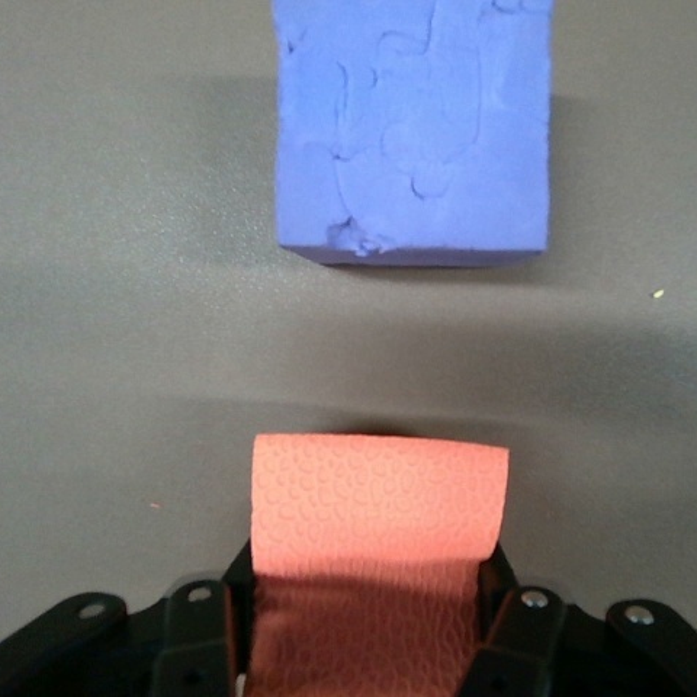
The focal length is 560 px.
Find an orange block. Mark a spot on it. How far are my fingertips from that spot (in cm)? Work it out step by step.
Where the fingertips would meet: at (377, 567), depth: about 16.4 cm
Orange block: at (373, 530), depth: about 13.2 cm
Ahead = object depth - fingertip depth = 13.2 - 16.4 = -3.2 cm
Right of the fingertips: about 0.1 cm
Down from the fingertips: about -2.1 cm
Total distance = sqrt(ahead^2 + right^2 + down^2) = sqrt((-3.2)^2 + 0.1^2 + (-2.1)^2) = 3.8 cm
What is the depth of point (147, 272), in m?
0.185
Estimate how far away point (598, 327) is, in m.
0.186
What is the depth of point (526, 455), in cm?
19.1
